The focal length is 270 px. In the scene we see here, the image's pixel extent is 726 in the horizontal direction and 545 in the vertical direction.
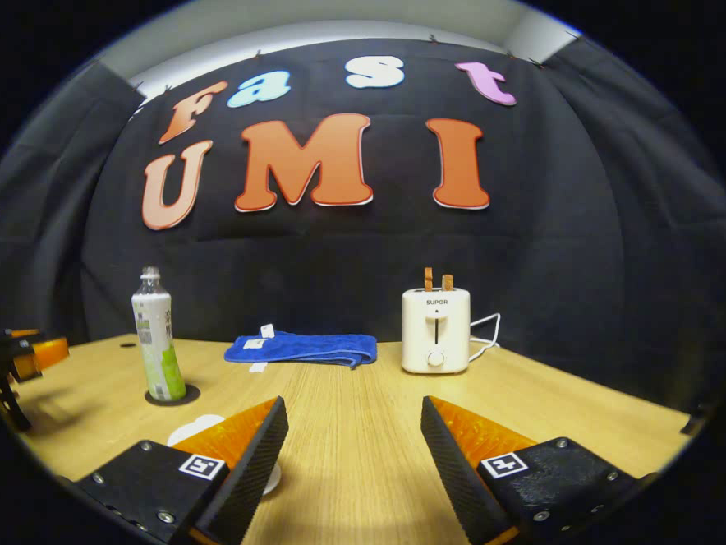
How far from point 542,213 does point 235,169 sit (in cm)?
94.9

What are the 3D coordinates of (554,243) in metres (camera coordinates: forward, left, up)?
(0.620, -0.564, 0.106)

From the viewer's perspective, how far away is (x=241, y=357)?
0.54m

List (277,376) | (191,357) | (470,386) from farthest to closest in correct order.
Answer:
(191,357) > (277,376) > (470,386)

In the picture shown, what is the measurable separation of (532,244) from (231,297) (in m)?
0.92

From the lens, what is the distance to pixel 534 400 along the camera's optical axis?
0.28m

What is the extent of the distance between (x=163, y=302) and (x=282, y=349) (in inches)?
13.21

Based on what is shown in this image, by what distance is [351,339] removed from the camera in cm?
64.3

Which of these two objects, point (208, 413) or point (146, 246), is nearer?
point (208, 413)

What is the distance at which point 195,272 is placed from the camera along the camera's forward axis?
704 millimetres

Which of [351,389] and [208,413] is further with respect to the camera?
[351,389]

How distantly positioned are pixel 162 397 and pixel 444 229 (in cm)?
75.2

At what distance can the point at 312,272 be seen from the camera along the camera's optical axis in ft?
2.33

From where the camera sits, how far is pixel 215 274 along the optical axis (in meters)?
0.71

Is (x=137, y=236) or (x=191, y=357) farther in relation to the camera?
(x=137, y=236)

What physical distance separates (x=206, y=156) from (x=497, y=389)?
1039mm

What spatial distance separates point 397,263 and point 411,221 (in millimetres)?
133

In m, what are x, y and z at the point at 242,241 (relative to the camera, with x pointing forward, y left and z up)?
(0.703, 0.346, 0.107)

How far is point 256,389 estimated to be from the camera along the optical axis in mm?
379

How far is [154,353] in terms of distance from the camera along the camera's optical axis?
265mm

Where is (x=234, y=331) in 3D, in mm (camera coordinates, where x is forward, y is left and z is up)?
(723, 395, -203)

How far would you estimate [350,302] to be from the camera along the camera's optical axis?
713 mm

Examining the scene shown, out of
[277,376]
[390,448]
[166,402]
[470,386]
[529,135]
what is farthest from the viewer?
[529,135]
